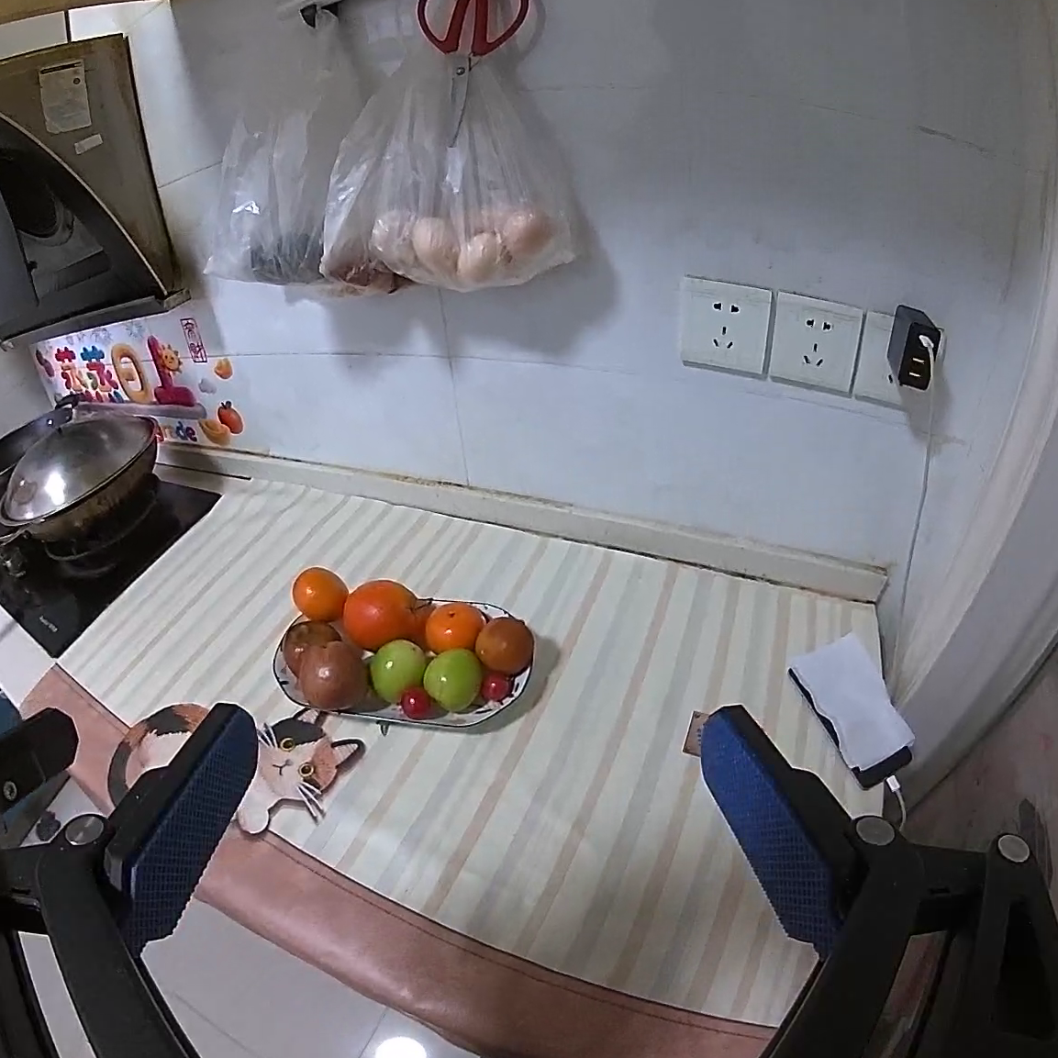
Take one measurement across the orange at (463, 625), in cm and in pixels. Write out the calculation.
Physical size ≈ 6.0 cm
Edges: (425, 630), (485, 623)
Apparent size = √((485 - 425)² + (630 - 623)²) = 60 px
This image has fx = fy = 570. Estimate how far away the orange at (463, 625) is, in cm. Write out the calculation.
Depth = focal length × physical size / apparent size = 570 × 6.0 / 60 = 57.0 cm
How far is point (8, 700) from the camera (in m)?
0.594
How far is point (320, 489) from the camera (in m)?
0.872
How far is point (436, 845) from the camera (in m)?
0.433
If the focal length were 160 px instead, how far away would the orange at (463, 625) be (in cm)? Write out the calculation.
Depth = focal length × physical size / apparent size = 160 × 6.0 / 60 = 16.0 cm
